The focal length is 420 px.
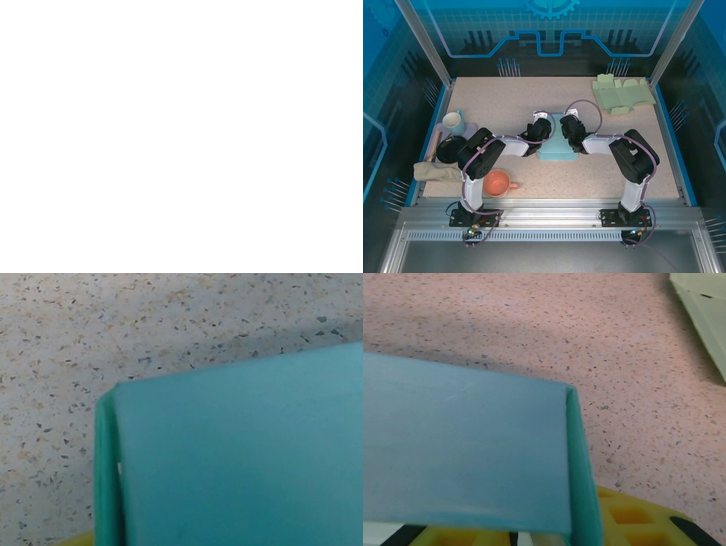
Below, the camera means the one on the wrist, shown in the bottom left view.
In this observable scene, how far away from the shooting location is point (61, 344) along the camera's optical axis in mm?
186

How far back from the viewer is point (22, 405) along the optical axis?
0.552ft

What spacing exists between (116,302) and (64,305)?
0.086ft

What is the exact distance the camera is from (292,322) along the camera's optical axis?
0.642ft

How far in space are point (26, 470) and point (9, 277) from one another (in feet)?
0.375

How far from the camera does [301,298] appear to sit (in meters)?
0.204

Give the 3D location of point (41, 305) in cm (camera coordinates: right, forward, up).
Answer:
(-7.0, 19.9, 5.2)

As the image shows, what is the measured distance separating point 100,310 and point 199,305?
0.157ft

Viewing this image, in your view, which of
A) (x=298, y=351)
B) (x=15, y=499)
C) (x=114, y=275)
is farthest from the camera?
(x=114, y=275)

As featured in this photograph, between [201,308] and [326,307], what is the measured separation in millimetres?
58

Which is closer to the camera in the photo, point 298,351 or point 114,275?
point 298,351

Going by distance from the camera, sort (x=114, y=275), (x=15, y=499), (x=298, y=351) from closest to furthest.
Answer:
(x=15, y=499)
(x=298, y=351)
(x=114, y=275)

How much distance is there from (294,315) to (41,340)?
0.386ft

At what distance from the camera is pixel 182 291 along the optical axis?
0.674ft

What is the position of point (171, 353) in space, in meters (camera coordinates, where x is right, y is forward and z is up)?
(-0.005, 0.185, 0.025)

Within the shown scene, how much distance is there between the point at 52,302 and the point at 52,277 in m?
0.019

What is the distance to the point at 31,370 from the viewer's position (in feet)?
0.584

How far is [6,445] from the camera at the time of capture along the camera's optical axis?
158 mm

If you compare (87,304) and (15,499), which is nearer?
(15,499)

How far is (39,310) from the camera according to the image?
0.648ft

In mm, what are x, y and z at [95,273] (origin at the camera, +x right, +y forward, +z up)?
(-45, 212, 71)

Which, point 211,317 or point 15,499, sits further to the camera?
point 211,317

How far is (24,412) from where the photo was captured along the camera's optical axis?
167 millimetres
